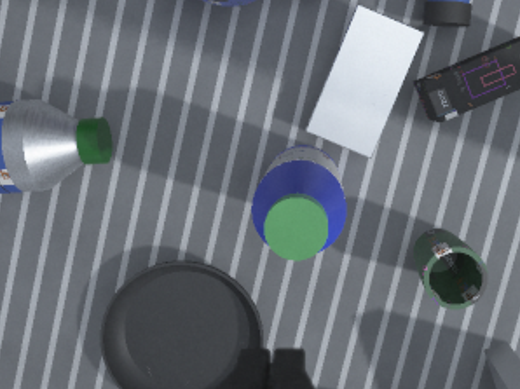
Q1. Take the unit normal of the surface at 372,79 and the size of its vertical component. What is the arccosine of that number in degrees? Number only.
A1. 0

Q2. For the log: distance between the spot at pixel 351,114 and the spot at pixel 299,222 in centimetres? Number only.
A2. 14.1

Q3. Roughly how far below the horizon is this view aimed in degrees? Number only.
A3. 79

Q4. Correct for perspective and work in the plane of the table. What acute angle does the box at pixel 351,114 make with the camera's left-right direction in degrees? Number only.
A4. 68

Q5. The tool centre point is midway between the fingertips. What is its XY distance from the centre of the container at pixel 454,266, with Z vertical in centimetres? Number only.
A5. 11.0

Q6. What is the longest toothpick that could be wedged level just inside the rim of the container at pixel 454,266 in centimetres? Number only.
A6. 3.3

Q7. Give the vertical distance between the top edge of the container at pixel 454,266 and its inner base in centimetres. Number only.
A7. 6.3

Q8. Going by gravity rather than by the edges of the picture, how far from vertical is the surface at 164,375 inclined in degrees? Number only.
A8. 89

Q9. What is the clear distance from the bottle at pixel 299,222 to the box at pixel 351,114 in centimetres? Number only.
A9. 0.9

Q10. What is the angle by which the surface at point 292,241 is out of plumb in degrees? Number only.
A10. 90

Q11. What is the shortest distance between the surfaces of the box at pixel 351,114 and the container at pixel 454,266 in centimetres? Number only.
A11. 6.6

